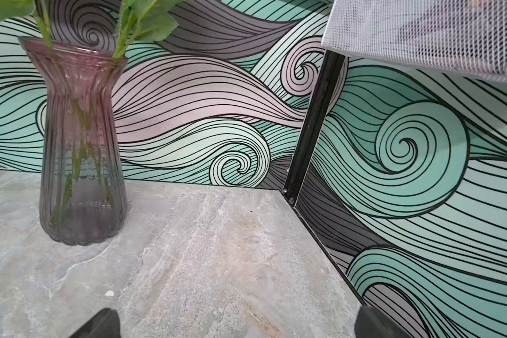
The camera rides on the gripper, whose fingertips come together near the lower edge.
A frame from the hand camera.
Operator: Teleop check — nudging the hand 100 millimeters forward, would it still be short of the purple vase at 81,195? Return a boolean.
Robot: true
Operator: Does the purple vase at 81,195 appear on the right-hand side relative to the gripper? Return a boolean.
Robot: false
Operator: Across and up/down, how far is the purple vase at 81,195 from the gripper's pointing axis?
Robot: left 188 millimeters / down 61 millimeters
